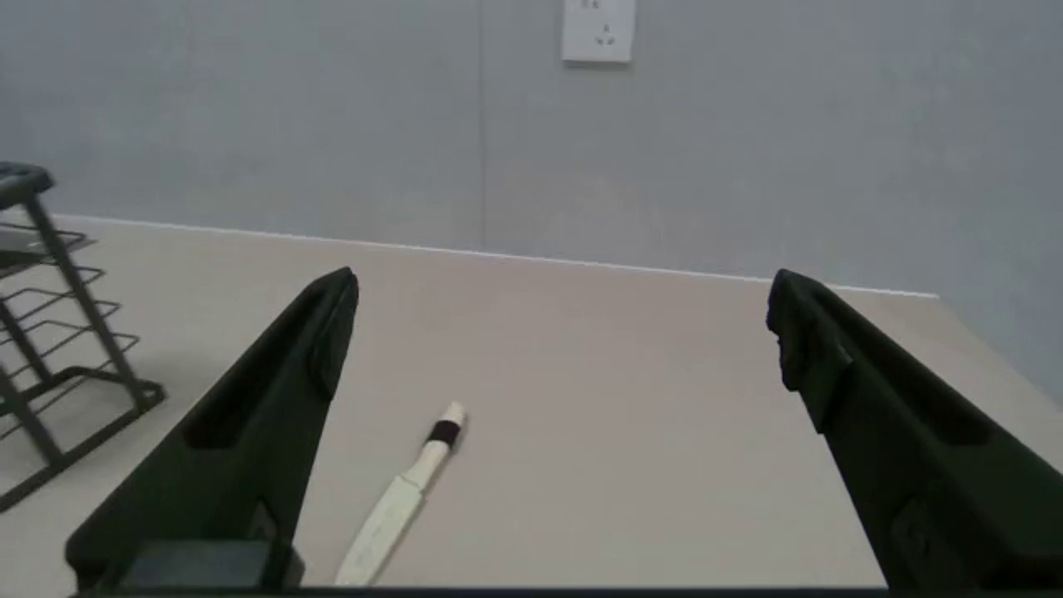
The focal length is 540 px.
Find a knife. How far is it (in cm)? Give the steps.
Location: (407, 489)
Opposite edges: (387, 488), (421, 509)
Size in pixels = sqrt((421 - 387)^2 + (509 - 488)^2) = 40 px
Physical size ≈ 2.8 cm
Distance = focal length * physical size / size in pixels = 540 * 2.8 / 40 = 37.8 cm
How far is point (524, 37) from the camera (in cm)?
67.9
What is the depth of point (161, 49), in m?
0.79
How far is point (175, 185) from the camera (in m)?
0.90
